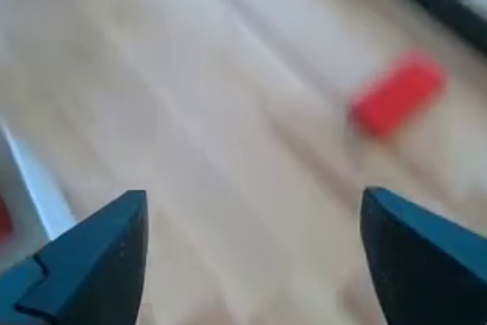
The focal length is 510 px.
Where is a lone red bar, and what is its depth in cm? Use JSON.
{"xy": [395, 93], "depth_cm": 33.3}
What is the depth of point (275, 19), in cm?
39.0
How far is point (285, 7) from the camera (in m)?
0.394
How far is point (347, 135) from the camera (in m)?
0.341
